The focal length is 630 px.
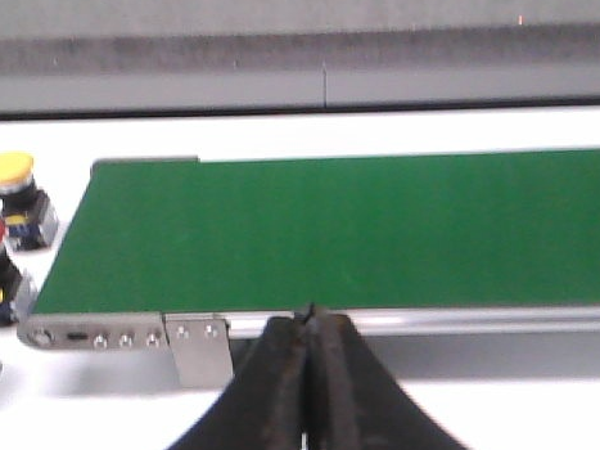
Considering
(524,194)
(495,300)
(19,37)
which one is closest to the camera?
(495,300)

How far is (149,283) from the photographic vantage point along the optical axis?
1.207 ft

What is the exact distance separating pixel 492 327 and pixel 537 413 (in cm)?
6.5

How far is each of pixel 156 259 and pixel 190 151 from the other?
0.223 metres

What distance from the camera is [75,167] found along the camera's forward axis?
57.4 cm

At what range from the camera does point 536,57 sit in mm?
579

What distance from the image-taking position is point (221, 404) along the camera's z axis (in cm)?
8.5

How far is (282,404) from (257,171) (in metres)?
0.366

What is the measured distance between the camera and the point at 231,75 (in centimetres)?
59.8

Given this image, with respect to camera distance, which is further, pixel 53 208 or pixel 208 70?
pixel 208 70

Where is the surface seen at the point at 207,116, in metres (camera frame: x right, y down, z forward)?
(-0.093, -0.110, 0.636)

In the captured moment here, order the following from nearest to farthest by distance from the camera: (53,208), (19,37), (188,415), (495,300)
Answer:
(495,300) < (188,415) < (53,208) < (19,37)

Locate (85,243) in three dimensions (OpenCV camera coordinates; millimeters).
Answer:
(-134, 12, 398)

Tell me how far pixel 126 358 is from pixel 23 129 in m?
0.323

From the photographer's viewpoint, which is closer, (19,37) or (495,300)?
(495,300)

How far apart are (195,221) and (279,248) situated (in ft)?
0.202

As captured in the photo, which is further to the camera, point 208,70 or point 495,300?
point 208,70

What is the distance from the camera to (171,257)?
1.257ft

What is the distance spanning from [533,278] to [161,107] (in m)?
0.412

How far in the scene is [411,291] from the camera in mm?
354

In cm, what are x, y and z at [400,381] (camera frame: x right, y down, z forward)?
(6.2, 9.6, 39.2)

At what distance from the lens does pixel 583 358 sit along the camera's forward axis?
1.305ft

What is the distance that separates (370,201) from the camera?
1.365ft
